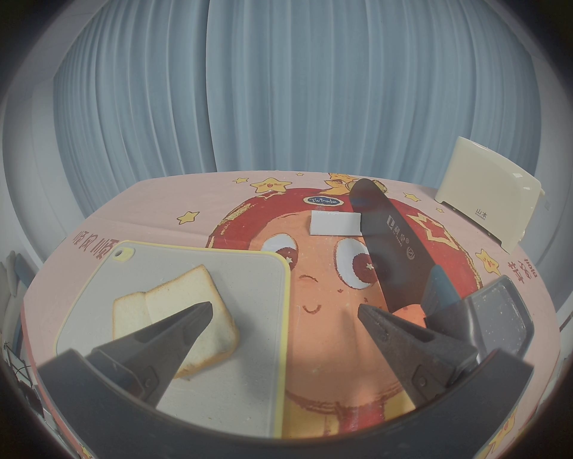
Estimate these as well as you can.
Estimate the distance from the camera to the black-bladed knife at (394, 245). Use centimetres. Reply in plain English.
The depth of the black-bladed knife at (394, 245) is 9.8 cm.
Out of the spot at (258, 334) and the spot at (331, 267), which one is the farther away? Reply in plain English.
Depth comparison of the spot at (258, 334) and the spot at (331, 267): the farther is the spot at (331, 267).
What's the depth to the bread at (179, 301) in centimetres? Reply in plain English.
Seen from the camera, the bread at (179, 301) lies at a depth of 10.2 cm.
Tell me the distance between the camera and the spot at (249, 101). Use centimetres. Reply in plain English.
The distance between the camera and the spot at (249, 101) comes out to 61.8 cm.
